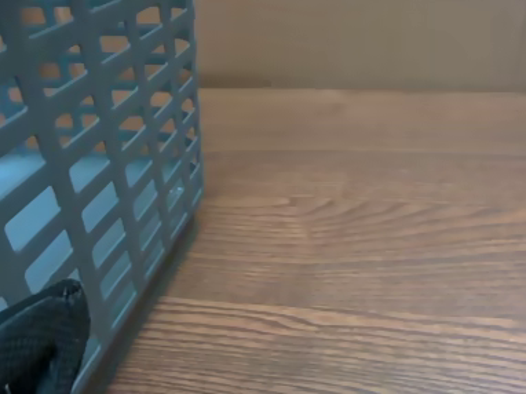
- am i left of the grey basket at (40,175)
Yes or no?
- no
- How far to go forward till I'm level with the grey basket at (40,175)? Answer in a sentence.
- Counting only the direction the gripper points, the grey basket at (40,175) is ahead of the jaw tips by 7.5 centimetres.
